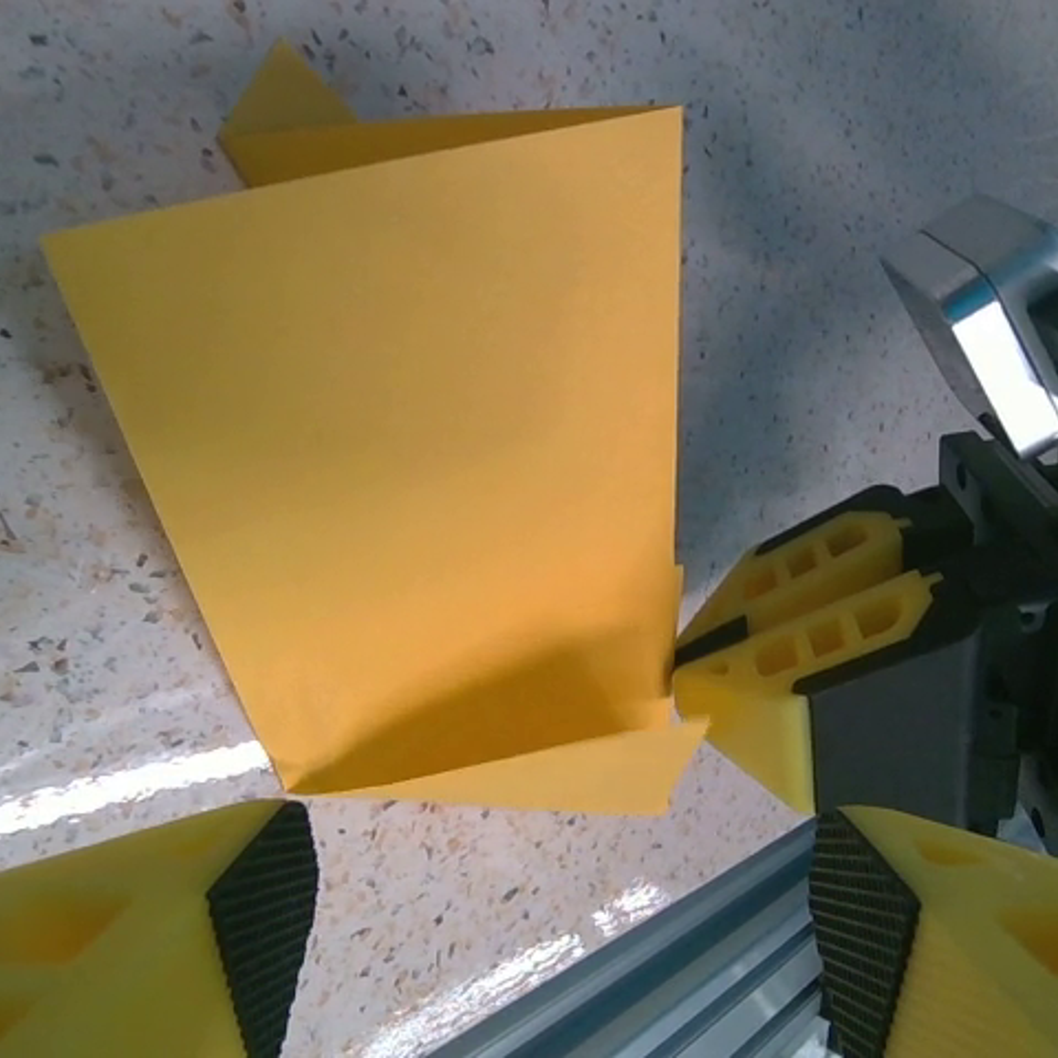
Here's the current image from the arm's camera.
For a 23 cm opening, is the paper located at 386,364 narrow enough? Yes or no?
yes
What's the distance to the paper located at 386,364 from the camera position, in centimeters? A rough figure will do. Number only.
13
